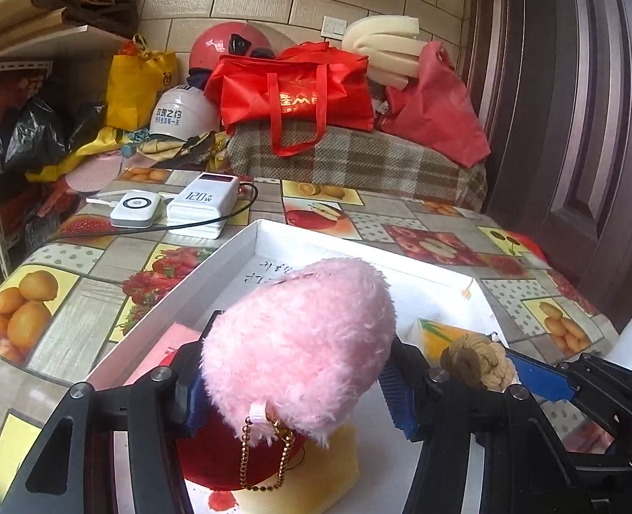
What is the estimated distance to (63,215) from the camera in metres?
0.60

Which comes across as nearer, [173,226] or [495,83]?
[173,226]

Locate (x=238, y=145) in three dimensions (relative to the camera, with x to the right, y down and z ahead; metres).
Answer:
(-0.184, -0.265, 0.642)

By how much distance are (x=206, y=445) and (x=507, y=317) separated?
359 mm

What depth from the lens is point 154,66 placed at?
589 millimetres

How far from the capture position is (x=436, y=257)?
405 mm

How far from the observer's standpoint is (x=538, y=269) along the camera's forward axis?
0.45 meters

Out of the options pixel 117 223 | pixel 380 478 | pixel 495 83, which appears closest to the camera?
pixel 380 478

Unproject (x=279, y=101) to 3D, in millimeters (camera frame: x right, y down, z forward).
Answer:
(-78, -346, 579)

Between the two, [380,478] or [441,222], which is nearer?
[380,478]

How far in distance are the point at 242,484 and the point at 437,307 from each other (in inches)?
9.75

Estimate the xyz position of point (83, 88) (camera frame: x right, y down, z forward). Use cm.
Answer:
(-83.0, -60.8, 66.1)

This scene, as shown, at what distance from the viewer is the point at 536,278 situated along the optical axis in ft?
1.36

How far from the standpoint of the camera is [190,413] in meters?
0.06

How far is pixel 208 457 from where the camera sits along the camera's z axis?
7.1 cm

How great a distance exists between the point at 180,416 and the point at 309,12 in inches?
43.61

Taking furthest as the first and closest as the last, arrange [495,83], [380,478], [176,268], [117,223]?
1. [495,83]
2. [117,223]
3. [176,268]
4. [380,478]

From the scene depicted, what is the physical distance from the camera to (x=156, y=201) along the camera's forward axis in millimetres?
350

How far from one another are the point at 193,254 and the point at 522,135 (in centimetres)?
94.1

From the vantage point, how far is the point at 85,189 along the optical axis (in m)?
0.56

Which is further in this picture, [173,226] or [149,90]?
[149,90]

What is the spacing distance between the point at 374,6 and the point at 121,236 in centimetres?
109.1
